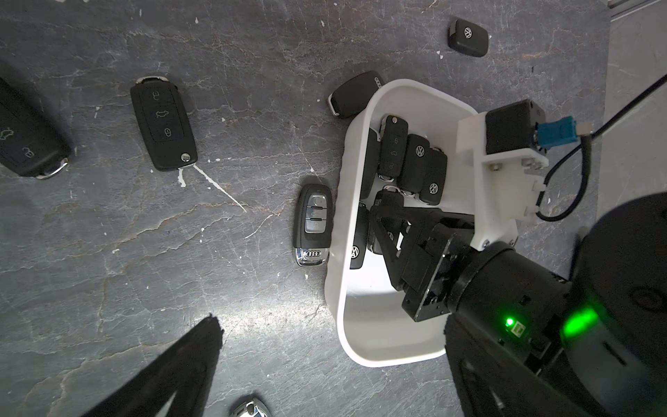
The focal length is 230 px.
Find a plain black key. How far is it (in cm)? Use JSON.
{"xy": [411, 178], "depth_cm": 27.4}
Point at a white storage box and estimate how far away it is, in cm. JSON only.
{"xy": [380, 336], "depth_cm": 24.4}
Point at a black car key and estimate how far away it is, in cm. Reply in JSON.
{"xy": [161, 113], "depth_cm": 18.1}
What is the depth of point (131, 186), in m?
0.189
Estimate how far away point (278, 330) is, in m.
0.240
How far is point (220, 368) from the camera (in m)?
0.219
